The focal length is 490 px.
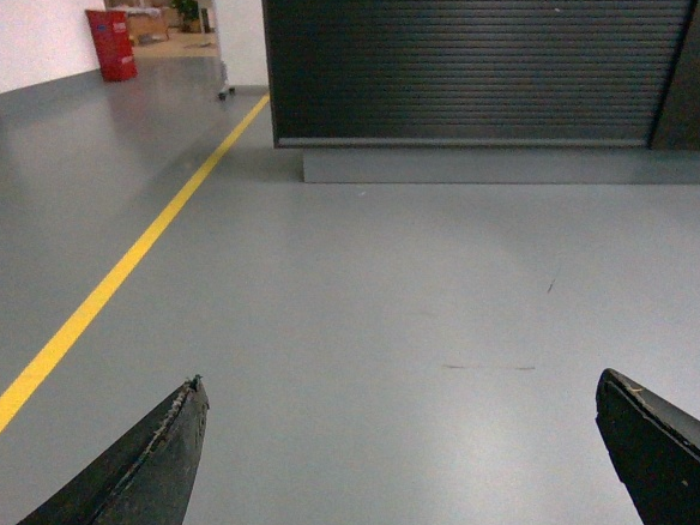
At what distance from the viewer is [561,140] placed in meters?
1.670

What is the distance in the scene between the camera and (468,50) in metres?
1.546

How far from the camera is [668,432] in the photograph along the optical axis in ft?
0.249

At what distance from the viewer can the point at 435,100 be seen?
1.617 meters

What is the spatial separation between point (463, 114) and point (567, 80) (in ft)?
1.157

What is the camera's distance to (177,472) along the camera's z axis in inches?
3.34

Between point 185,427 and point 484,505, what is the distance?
71.1 centimetres

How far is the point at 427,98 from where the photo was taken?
161.5 centimetres

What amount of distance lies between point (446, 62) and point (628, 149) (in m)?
0.727

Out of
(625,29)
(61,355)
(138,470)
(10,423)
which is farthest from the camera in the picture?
(625,29)

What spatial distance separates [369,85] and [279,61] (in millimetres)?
302

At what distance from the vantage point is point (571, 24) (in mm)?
1505

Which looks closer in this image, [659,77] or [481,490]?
[481,490]

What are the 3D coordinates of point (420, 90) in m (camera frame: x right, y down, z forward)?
(0.234, -0.574, 1.603)

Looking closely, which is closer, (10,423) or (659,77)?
(10,423)

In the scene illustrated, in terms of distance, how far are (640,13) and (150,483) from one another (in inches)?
74.02

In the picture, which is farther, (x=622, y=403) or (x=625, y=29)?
(x=625, y=29)

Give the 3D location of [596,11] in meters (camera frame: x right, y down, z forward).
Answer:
(0.766, -0.783, 1.487)

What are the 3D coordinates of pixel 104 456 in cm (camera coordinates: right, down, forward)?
(-3.9, 3.1, 7.4)

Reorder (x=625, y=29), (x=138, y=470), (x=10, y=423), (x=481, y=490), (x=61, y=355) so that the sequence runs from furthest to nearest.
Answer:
(x=625, y=29)
(x=61, y=355)
(x=10, y=423)
(x=481, y=490)
(x=138, y=470)

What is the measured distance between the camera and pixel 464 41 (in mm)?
1533

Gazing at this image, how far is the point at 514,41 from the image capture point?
5.017 ft

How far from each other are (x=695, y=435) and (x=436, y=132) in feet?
5.512
